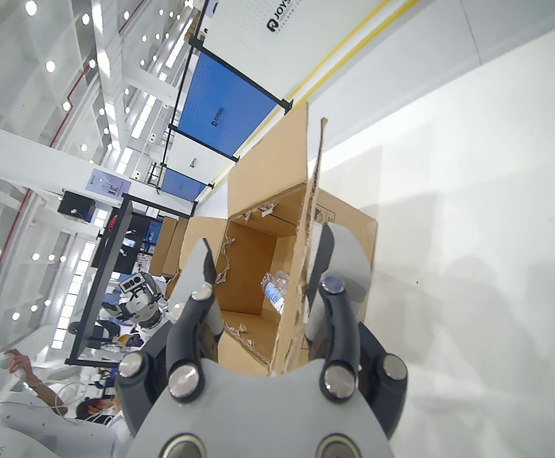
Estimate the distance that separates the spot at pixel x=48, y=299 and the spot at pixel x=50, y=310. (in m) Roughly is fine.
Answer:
0.23 m
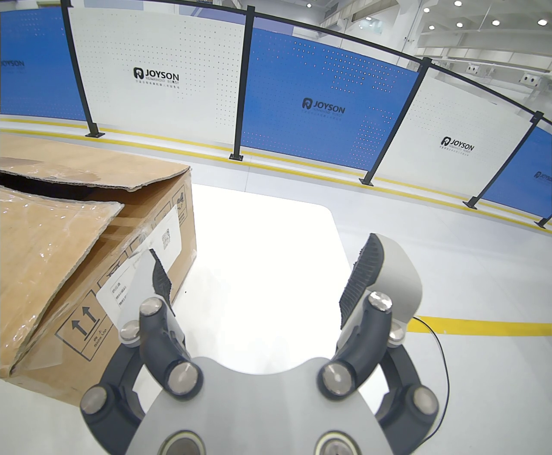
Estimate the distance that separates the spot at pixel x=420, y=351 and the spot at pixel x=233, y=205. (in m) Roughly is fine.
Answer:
1.11 m
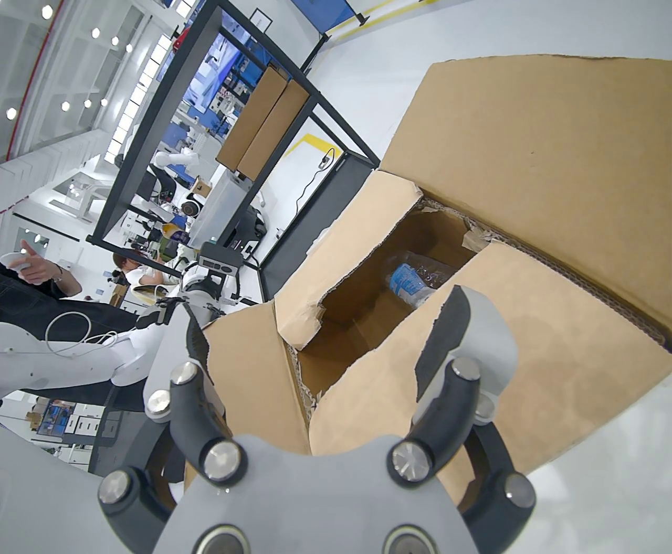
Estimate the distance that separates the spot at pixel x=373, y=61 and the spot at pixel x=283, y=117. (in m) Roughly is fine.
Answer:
2.25 m
